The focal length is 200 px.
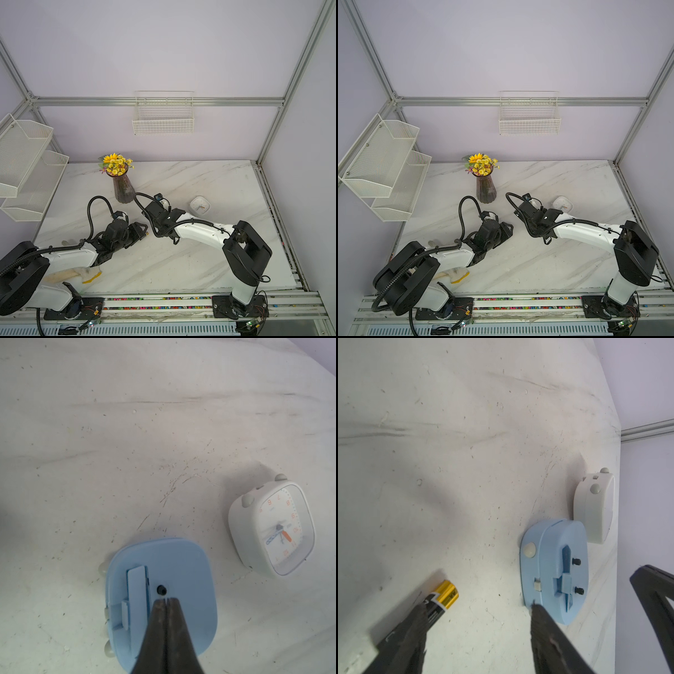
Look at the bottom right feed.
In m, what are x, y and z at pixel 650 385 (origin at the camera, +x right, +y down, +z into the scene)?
(0.369, -0.293, 0.569)

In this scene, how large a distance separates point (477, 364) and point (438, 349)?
3.9cm

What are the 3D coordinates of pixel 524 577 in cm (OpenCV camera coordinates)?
(1.7, 6.7, 20.8)

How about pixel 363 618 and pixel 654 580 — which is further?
pixel 654 580

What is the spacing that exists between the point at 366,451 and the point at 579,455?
1.112 ft

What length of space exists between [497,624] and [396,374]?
0.624 ft

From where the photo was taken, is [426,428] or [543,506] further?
[543,506]

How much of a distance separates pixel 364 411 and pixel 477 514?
0.319ft

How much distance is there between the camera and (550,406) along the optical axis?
0.896 ft

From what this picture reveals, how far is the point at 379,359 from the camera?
0.100 m

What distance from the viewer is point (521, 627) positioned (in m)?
0.210

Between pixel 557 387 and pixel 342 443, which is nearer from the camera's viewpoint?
pixel 342 443

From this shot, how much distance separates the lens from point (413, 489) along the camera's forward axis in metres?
0.116

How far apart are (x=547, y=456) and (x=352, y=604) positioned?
0.783 feet

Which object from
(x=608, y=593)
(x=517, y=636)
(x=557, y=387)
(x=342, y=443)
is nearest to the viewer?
(x=342, y=443)

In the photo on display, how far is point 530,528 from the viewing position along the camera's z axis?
0.723 ft

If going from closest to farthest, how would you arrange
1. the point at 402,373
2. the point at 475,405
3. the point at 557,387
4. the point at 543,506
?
the point at 402,373 → the point at 475,405 → the point at 543,506 → the point at 557,387

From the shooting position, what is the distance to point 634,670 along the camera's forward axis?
1.961 feet

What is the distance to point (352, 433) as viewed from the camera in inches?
3.54

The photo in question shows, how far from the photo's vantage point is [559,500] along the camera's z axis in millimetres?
292

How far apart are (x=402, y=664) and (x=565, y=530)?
0.168 meters

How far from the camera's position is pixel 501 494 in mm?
185

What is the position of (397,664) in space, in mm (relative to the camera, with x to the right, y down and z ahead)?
(-33, 45, 58)
